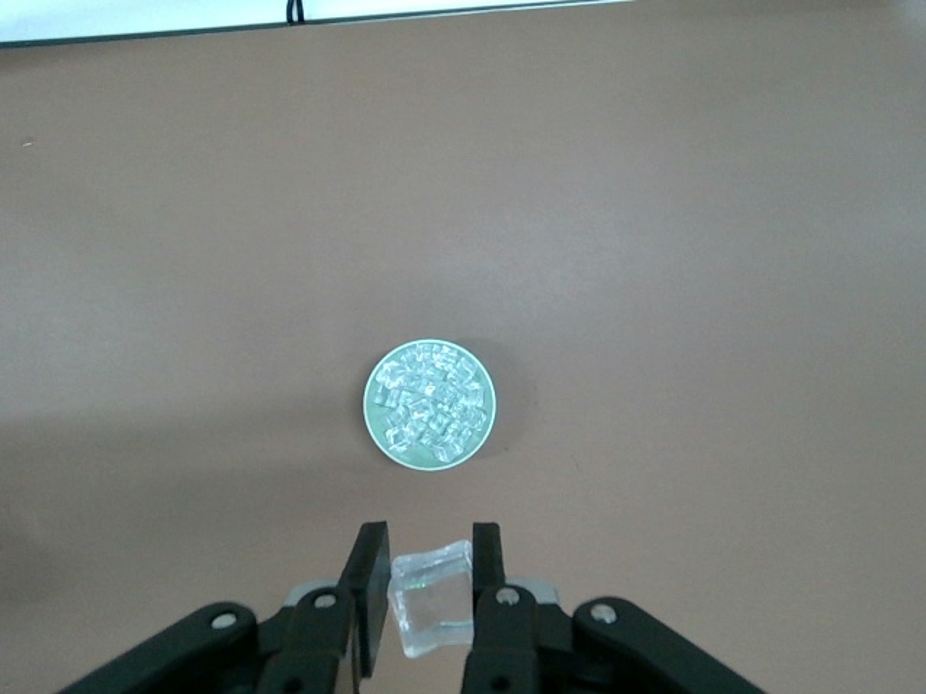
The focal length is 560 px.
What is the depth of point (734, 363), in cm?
62.8
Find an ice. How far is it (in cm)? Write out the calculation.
Position in the image: (431, 581)
Endpoints: (425, 553), (448, 644)
Span in pixels = √((448 - 425)² + (644 - 553)²) = 94 px
Physical span ≈ 2.9 cm
Depth = focal length · physical span / span in pixels = 560 · 2.9 / 94 = 17.3 cm
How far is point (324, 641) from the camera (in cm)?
10.0
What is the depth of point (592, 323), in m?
0.621
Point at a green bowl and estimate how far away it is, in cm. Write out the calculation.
Position in the image: (420, 459)
Endpoints: (363, 404), (495, 404)
Span in pixels = 495 - 363 = 132 px
Physical span ≈ 13.6 cm
Depth = focal length · physical span / span in pixels = 560 · 13.6 / 132 = 57.7 cm
